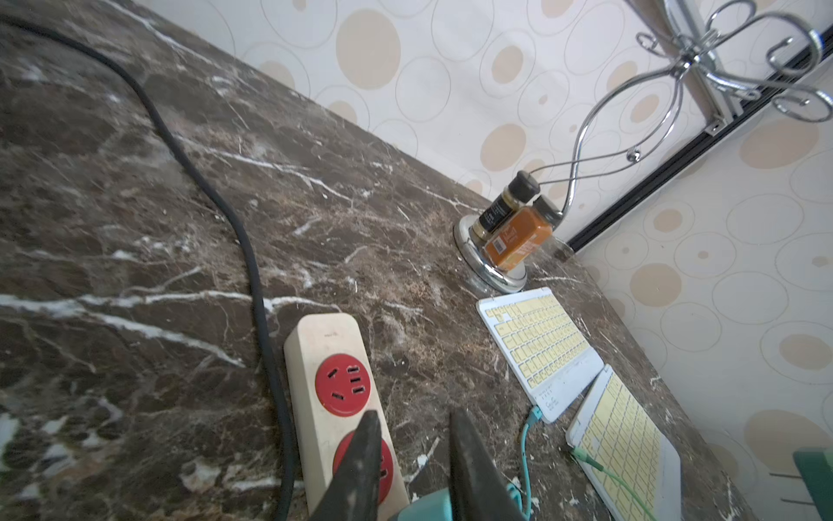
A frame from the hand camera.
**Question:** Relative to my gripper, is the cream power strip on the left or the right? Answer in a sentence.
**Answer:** The side of the gripper that the cream power strip is on is the left.

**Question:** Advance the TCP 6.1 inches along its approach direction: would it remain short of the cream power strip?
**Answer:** No.

